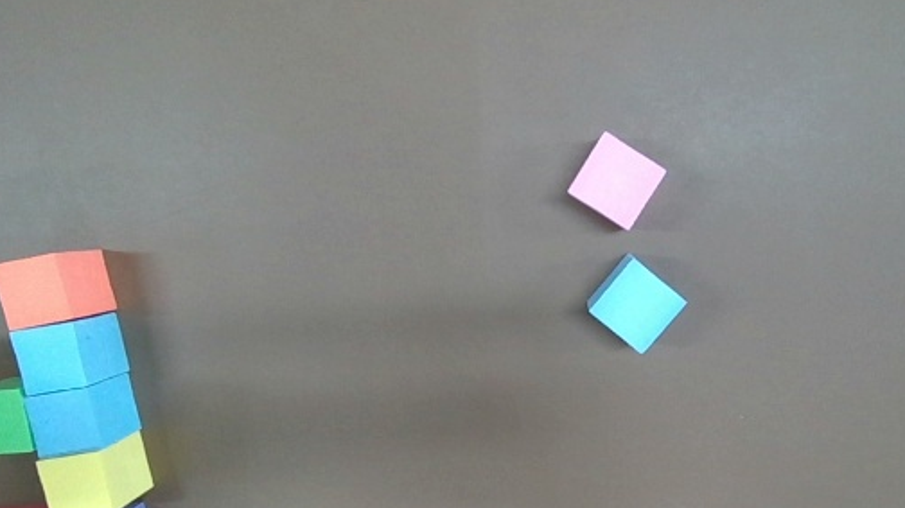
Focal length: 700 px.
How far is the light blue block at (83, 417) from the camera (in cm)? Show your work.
True size: about 5.5 cm
Endpoints: (77, 390), (91, 450)
Size in pixels = sqrt((91 - 77)^2 + (450 - 390)^2) = 62 px
Distance = focal length * true size / size in pixels = 700 * 5.5 / 62 = 62.1 cm
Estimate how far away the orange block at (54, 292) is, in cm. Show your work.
True size: about 6.0 cm
Endpoints: (48, 254), (60, 321)
Size in pixels = sqrt((60 - 48)^2 + (321 - 254)^2) = 68 px
Distance = focal length * true size / size in pixels = 700 * 6.0 / 68 = 61.8 cm
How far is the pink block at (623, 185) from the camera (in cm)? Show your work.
True size: about 6.0 cm
Endpoints: (586, 162), (647, 200)
Size in pixels = sqrt((647 - 586)^2 + (200 - 162)^2) = 72 px
Distance = focal length * true size / size in pixels = 700 * 6.0 / 72 = 58.3 cm
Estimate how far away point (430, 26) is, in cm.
62.1
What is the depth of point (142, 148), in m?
0.65
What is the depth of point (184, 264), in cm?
66.3
